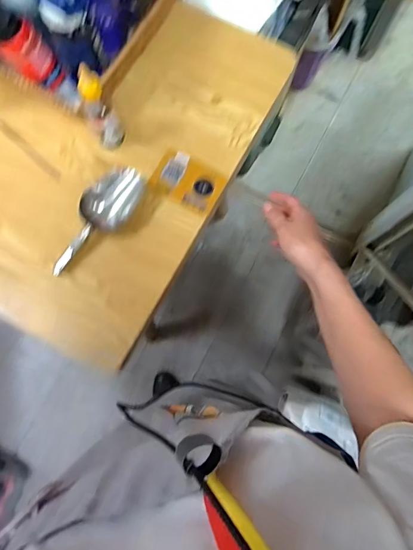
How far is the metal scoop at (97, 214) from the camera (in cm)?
66.1
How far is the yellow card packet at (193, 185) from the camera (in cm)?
69.7
